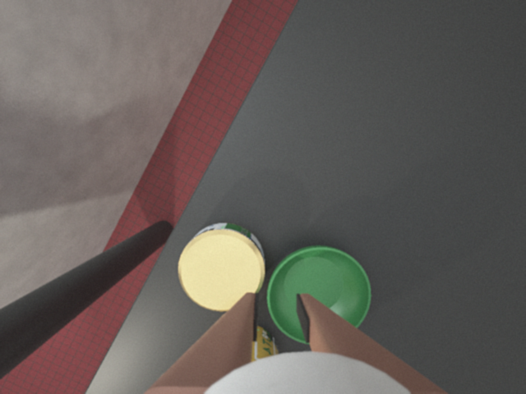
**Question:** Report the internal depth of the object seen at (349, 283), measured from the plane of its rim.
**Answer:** 2.5 centimetres

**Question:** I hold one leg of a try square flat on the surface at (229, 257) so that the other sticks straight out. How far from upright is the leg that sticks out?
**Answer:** 0 degrees

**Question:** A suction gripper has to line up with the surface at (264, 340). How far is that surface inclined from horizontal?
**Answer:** 90 degrees

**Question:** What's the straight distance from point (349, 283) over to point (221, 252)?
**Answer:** 14.7 centimetres

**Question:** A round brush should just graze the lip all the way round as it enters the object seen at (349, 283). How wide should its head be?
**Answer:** 10.1 centimetres

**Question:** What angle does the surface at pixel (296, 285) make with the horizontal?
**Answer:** 0 degrees

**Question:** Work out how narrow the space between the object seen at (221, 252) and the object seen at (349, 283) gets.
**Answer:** 0.7 centimetres

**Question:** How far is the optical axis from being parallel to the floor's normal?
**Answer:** 7 degrees

